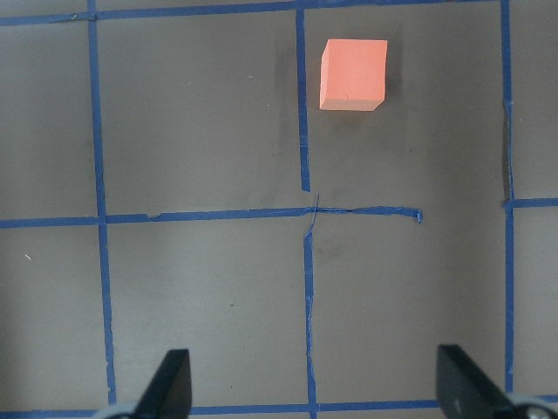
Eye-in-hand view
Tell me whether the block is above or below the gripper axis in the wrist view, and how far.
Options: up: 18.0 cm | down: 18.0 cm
up: 18.0 cm
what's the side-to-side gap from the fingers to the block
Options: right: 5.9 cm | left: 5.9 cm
right: 5.9 cm
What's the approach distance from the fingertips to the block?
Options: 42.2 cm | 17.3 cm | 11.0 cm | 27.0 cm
27.0 cm
